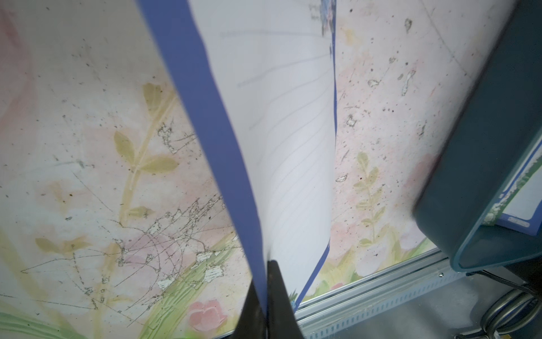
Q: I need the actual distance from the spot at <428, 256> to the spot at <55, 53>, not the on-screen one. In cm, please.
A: 53.6 cm
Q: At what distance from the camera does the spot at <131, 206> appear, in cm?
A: 17.1 cm
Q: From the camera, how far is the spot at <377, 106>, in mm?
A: 193 mm
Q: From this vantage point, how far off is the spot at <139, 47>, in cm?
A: 12.8 cm
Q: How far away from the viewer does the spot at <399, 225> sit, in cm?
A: 28.5 cm
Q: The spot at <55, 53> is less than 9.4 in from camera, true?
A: yes
